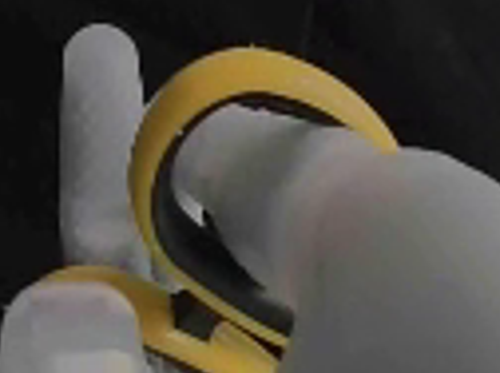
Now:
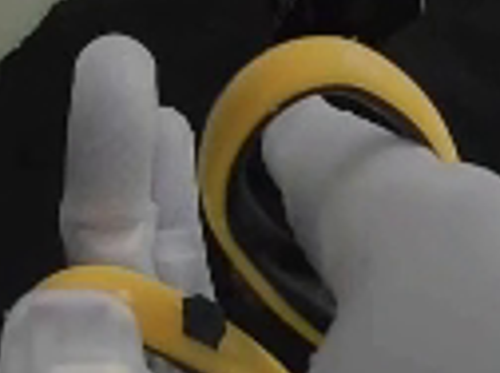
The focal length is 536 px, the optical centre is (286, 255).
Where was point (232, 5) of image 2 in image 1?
out of view
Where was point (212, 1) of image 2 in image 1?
out of view
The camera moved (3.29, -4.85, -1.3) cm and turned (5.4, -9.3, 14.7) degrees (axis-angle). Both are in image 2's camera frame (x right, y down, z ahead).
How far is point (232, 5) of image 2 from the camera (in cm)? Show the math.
In image 1: out of view, so can't triangulate
Depth by eye: about 78.7 cm
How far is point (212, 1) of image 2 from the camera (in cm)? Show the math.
In image 1: out of view, so can't triangulate
Depth by eye: about 78.4 cm
